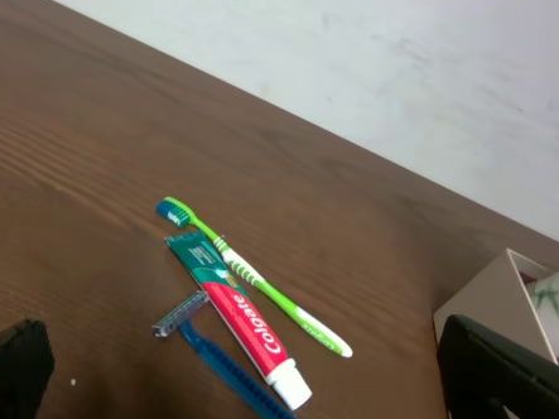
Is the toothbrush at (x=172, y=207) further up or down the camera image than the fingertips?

Up.

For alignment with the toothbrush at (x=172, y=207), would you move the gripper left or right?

Left.

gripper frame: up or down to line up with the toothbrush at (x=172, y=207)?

Down.

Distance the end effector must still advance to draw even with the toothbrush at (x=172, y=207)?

8.8 in.

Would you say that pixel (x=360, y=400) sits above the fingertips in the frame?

No.

